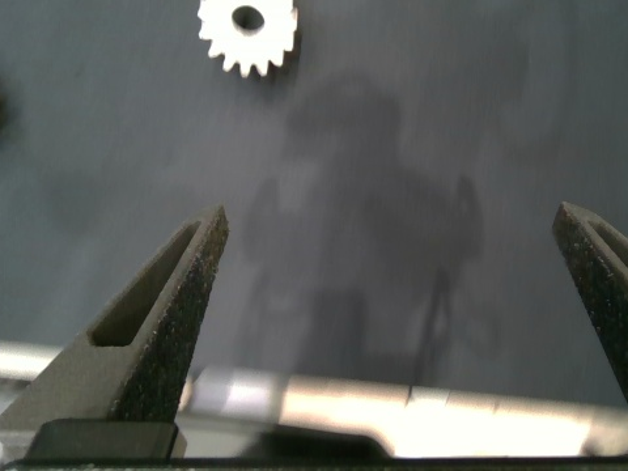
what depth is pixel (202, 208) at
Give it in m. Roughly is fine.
Pixel (202, 208) appears at a camera distance of 0.24 m.
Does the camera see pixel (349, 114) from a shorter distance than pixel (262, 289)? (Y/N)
Y
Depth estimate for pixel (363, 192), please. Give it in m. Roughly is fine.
The distance between the camera and pixel (363, 192) comes out to 0.23 m.
